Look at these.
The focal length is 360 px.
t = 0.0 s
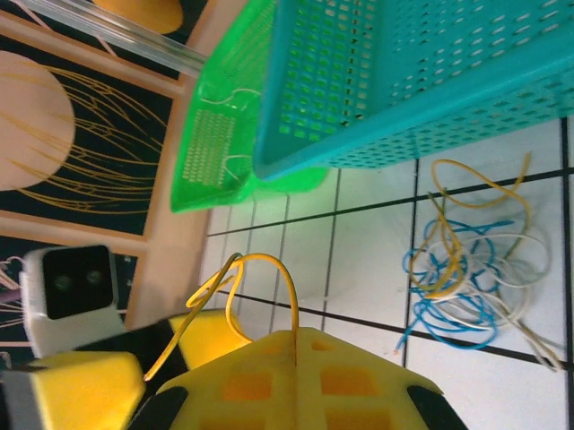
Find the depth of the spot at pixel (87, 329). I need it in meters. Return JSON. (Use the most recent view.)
{"answer_m": 0.207}
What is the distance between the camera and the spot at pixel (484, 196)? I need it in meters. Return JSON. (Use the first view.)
{"answer_m": 0.227}
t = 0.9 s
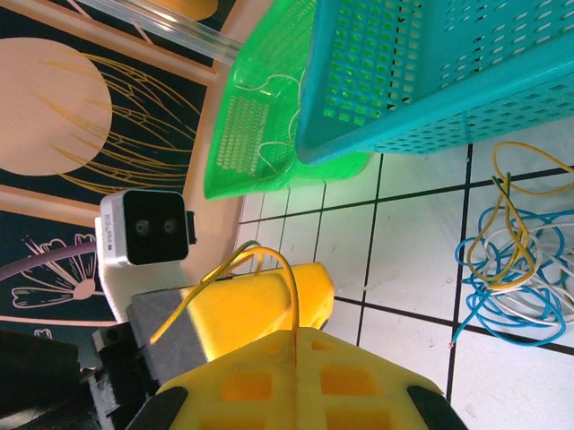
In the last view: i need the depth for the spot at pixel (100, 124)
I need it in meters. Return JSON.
{"answer_m": 0.679}
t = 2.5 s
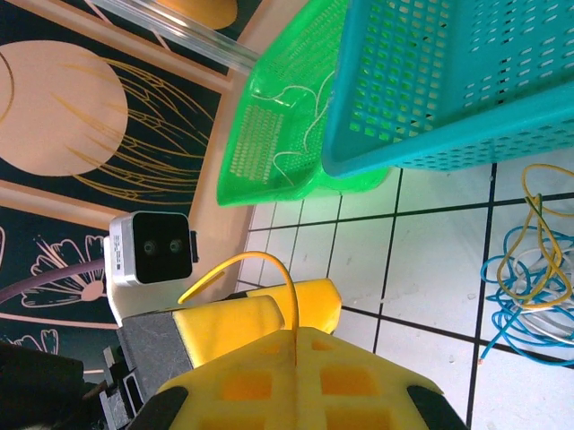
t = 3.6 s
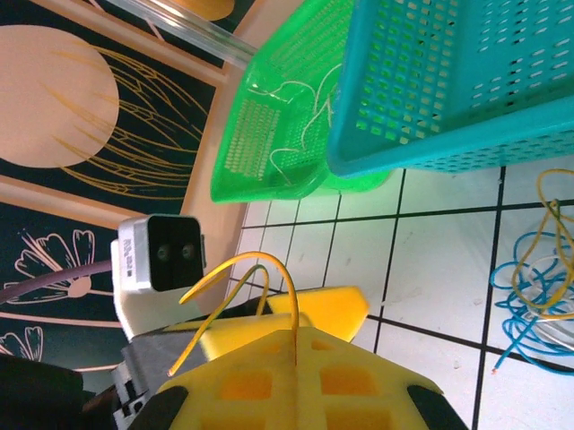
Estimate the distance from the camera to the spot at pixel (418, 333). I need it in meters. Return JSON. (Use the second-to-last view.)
{"answer_m": 0.292}
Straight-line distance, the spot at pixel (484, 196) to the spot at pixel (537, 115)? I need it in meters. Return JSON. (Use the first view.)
{"answer_m": 0.059}
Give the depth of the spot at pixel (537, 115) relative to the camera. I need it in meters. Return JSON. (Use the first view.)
{"answer_m": 0.184}
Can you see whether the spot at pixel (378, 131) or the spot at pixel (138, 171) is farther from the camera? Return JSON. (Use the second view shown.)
{"answer": "spot at pixel (138, 171)"}
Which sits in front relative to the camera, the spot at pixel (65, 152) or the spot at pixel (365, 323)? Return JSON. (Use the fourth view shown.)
{"answer": "spot at pixel (365, 323)"}
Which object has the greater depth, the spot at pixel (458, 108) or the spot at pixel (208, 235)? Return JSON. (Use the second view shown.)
{"answer": "spot at pixel (208, 235)"}
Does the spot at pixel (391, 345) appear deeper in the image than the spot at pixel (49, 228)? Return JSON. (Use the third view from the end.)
{"answer": false}
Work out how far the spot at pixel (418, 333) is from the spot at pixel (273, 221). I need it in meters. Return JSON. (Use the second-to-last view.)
{"answer_m": 0.365}
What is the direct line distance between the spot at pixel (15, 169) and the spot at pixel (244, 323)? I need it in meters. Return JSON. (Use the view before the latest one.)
{"answer_m": 0.670}
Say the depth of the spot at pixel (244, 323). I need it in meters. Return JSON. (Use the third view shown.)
{"answer_m": 0.135}
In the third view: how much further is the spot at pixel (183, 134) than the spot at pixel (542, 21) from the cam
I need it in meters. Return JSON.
{"answer_m": 0.482}
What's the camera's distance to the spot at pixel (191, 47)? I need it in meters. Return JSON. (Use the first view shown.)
{"answer_m": 0.765}
